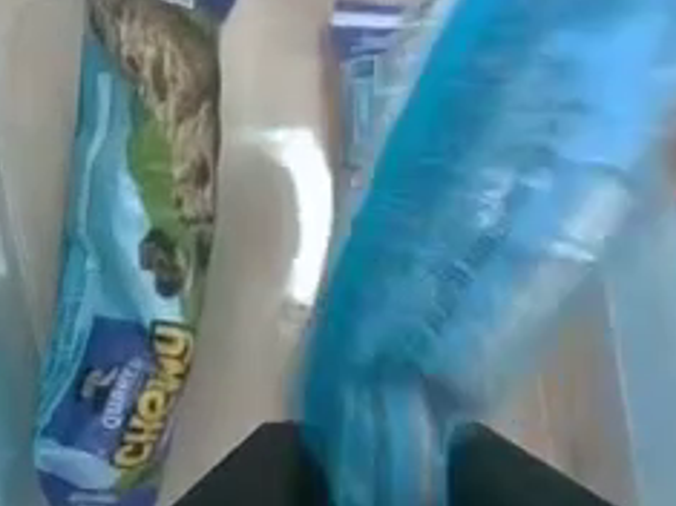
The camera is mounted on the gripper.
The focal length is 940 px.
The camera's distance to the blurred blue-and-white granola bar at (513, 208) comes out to 0.102 metres.
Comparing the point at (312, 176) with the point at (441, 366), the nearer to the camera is the point at (441, 366).
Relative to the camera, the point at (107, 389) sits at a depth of 0.192 metres.
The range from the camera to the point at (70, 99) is 0.219 metres.
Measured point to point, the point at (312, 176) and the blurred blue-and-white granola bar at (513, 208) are 0.135 metres apart.
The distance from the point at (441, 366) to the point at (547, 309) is 0.014 metres.
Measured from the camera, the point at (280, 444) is 0.098 metres away.
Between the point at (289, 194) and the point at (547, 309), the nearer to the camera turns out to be the point at (547, 309).
